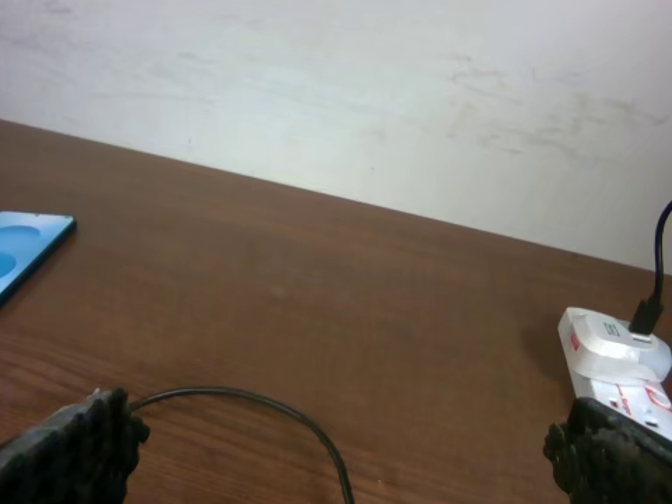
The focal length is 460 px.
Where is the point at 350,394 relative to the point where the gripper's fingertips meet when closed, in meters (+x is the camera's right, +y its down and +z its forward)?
(0.008, 0.068, 0.232)

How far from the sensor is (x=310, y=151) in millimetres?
624

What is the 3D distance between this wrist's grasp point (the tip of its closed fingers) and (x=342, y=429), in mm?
220

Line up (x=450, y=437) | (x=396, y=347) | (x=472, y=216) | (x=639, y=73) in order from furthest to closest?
1. (x=472, y=216)
2. (x=639, y=73)
3. (x=396, y=347)
4. (x=450, y=437)

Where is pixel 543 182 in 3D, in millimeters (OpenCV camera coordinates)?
(268, -89, 573)

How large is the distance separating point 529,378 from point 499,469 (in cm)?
10.3

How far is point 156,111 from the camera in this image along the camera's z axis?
64.7cm

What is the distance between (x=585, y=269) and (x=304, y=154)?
0.40 metres

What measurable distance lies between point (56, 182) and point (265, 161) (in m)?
0.26

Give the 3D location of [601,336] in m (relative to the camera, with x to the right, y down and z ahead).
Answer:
(0.200, 0.064, 0.334)

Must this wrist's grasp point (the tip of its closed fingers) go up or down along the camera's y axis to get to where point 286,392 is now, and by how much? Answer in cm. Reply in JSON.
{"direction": "down", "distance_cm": 6.4}

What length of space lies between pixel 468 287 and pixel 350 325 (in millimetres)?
156

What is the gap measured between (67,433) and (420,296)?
400 mm

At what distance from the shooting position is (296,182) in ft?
2.13

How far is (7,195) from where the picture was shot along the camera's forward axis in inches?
20.04

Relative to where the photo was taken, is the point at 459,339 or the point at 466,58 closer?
the point at 459,339

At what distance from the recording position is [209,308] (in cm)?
38.9

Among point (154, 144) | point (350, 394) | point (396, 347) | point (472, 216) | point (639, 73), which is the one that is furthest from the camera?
point (154, 144)

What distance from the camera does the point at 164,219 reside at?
513mm

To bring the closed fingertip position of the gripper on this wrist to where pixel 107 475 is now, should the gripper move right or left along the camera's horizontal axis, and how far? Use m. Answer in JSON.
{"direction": "left", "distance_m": 0.046}

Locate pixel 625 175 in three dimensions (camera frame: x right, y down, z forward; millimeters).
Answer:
(359, -95, 547)

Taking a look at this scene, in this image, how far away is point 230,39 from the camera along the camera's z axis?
579 mm

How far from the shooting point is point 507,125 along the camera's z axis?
0.55 m

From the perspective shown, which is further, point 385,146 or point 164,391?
point 385,146

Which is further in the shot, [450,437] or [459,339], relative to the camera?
[459,339]

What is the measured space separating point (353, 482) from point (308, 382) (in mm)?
81

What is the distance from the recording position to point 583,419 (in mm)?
87
